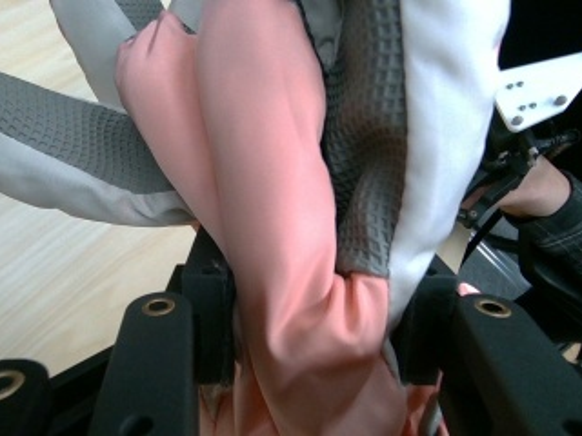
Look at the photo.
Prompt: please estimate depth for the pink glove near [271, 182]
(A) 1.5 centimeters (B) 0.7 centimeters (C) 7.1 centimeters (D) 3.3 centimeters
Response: C

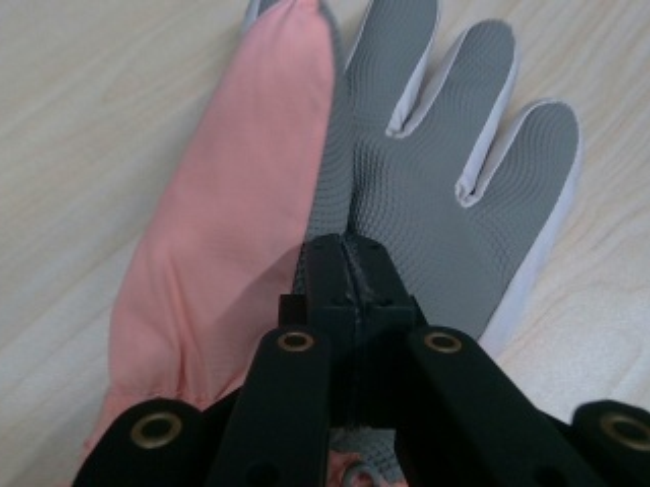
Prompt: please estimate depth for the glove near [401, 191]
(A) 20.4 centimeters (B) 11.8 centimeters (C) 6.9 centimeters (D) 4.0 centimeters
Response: B

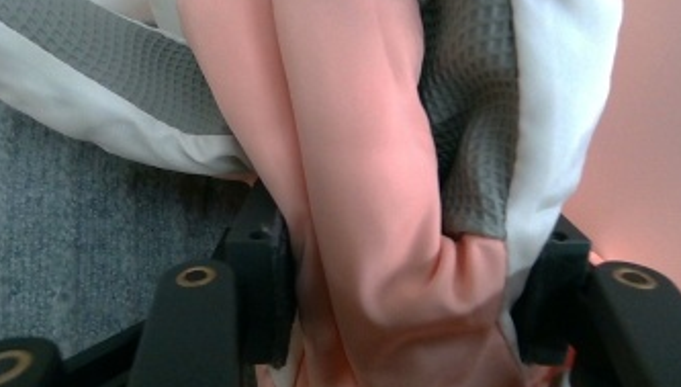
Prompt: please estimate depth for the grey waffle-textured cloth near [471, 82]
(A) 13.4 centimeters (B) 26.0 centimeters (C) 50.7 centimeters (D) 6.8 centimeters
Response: D

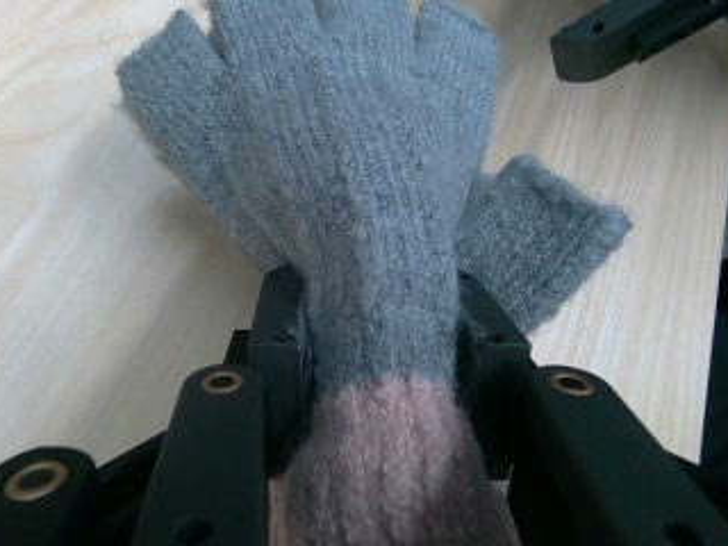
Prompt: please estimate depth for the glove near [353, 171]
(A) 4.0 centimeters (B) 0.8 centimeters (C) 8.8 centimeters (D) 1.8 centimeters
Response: C

